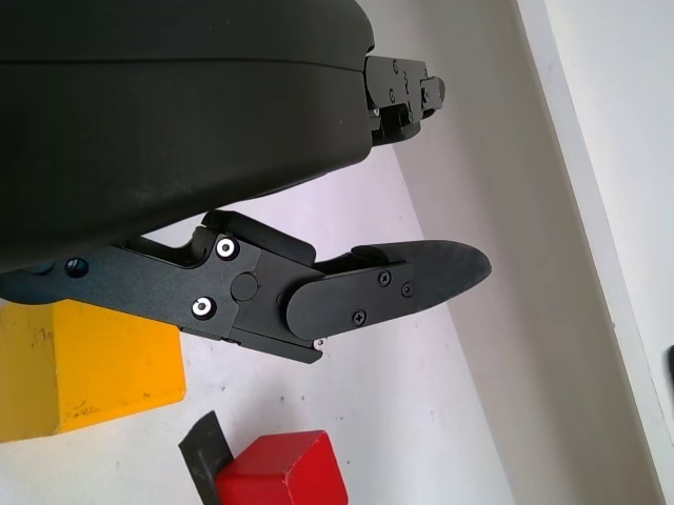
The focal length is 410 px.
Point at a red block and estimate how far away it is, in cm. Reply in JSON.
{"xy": [291, 468], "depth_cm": 21.4}
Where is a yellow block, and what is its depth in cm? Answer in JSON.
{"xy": [82, 365], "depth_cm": 13.7}
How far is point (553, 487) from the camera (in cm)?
69.9
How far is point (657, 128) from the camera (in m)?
0.532
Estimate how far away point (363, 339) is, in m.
0.426
